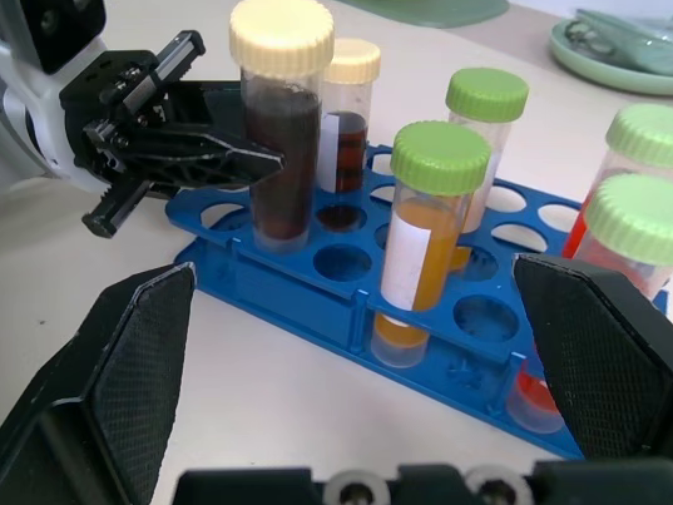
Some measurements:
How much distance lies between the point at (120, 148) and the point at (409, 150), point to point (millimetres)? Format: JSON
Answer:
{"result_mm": 119}
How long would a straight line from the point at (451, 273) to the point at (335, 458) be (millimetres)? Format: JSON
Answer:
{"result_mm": 102}
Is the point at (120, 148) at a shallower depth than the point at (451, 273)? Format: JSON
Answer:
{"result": true}
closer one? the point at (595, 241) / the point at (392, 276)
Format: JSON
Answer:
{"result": "point at (595, 241)"}
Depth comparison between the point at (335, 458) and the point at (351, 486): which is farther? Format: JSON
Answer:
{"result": "point at (335, 458)"}
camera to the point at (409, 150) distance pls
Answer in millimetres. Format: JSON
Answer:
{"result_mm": 172}
